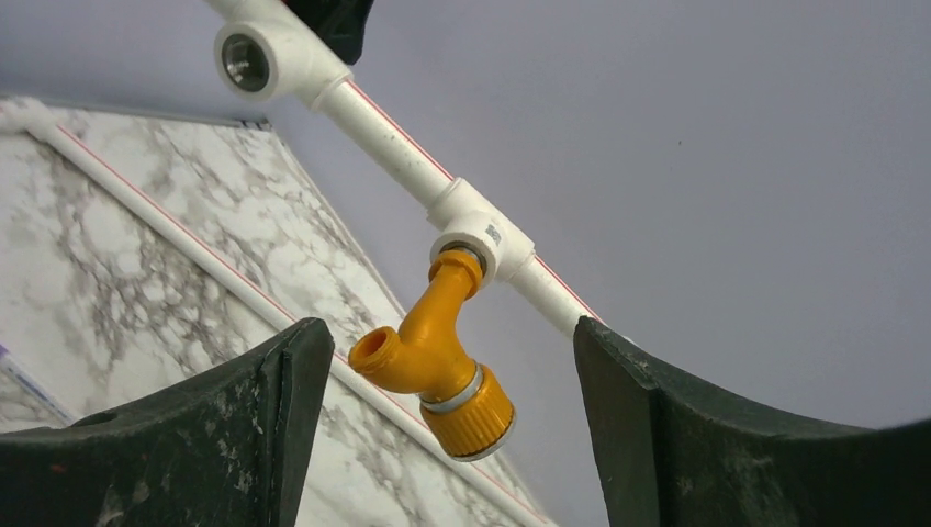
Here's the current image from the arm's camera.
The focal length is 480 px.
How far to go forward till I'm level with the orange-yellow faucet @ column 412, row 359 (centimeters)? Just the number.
0.8
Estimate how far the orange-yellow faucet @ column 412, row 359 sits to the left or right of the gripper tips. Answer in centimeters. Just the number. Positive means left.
1.6
